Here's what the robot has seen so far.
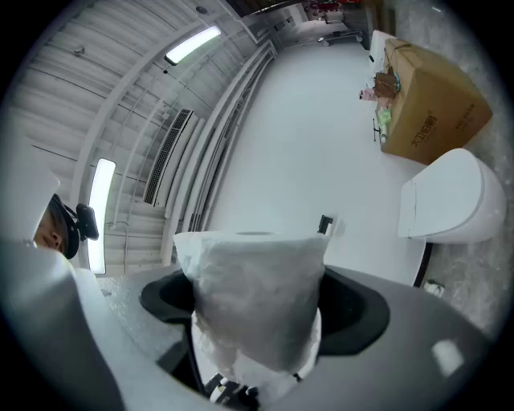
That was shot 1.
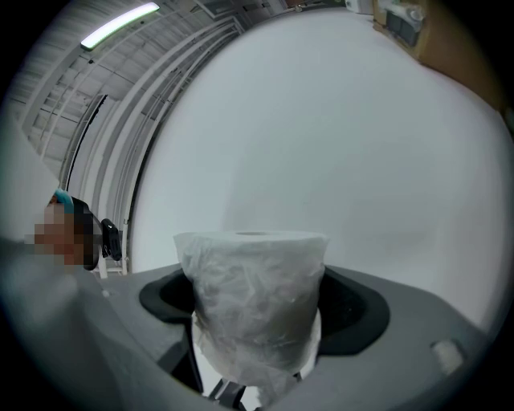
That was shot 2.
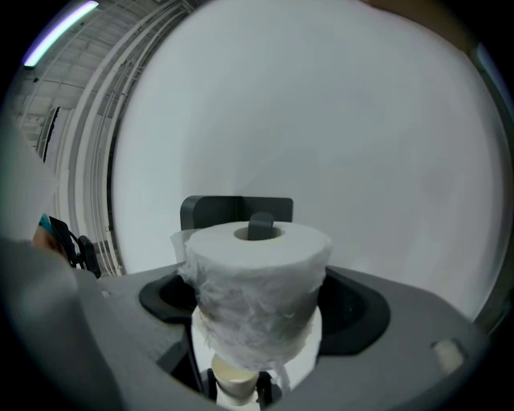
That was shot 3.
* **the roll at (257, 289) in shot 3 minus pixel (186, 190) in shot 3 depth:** -20.0 cm
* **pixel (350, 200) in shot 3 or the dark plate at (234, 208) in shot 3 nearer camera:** Pixel (350, 200) in shot 3
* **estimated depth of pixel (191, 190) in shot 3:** 25.0 cm
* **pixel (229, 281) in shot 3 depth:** 5.8 cm
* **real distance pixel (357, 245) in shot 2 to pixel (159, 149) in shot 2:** 131.6 cm
